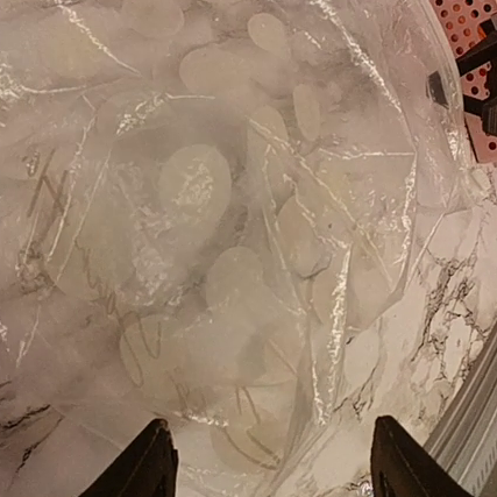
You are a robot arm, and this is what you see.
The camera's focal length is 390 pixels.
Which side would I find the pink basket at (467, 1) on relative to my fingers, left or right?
right
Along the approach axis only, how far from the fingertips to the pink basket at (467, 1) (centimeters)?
approx. 32.3 cm
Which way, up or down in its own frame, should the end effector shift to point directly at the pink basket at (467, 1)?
up
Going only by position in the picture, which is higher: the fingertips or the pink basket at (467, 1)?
the pink basket at (467, 1)
